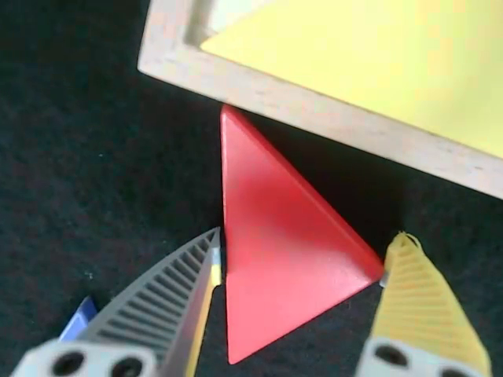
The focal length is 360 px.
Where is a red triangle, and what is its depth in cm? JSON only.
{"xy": [297, 261], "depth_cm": 10.5}
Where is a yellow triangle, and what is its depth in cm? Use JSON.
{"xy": [416, 62], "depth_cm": 8.5}
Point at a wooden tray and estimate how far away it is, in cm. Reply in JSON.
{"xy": [178, 23], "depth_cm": 8.5}
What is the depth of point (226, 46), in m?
0.087
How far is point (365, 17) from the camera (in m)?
0.082
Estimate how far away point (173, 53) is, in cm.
8.7
